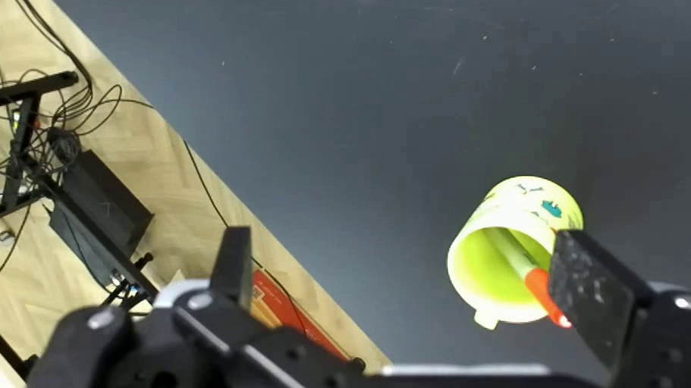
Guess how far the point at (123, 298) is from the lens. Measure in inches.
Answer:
77.7 in
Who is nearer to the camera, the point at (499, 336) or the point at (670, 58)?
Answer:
the point at (670, 58)
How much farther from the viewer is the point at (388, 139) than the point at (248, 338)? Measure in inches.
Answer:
17.4 in
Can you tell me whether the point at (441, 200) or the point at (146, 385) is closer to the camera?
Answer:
the point at (146, 385)
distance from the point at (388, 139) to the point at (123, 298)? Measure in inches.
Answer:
67.9 in
